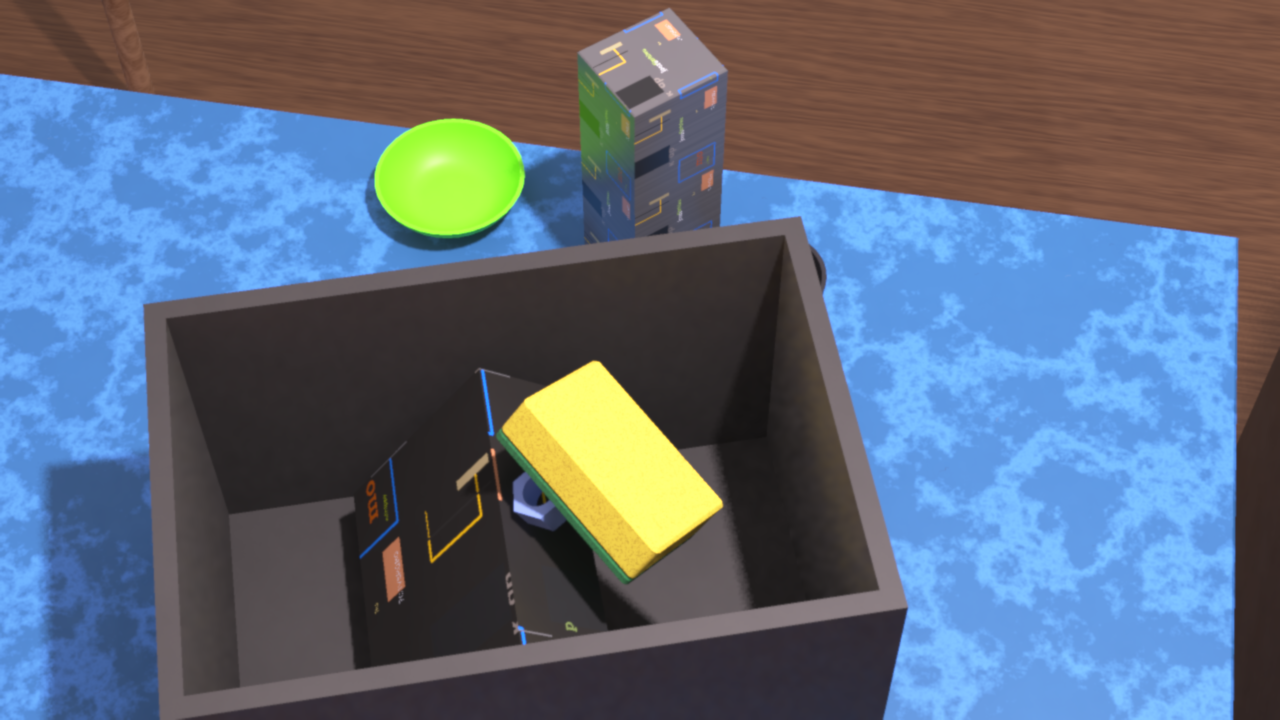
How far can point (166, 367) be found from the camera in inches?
44.99

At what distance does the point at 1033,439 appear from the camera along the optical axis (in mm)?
1376

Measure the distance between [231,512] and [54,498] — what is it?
119 mm

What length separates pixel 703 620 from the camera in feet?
3.455

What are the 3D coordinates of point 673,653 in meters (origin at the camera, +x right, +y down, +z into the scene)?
(0.017, 0.150, 1.055)

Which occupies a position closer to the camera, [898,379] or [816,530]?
[816,530]

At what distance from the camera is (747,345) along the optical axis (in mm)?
1282

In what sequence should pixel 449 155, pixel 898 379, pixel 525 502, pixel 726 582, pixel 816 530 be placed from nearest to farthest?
pixel 525 502
pixel 816 530
pixel 726 582
pixel 898 379
pixel 449 155

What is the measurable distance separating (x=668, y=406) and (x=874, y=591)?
29.4cm

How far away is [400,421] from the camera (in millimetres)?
1286

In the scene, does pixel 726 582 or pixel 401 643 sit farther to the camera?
pixel 726 582

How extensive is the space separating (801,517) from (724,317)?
0.442 feet

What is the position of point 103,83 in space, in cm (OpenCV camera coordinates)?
(-63.6, -32.8, 245.1)

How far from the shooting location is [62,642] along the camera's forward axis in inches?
50.83

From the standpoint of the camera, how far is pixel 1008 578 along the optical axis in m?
1.316

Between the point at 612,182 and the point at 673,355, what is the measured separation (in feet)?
0.486

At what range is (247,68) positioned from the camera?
2.464m

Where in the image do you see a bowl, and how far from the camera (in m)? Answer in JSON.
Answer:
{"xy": [449, 178], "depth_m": 1.500}
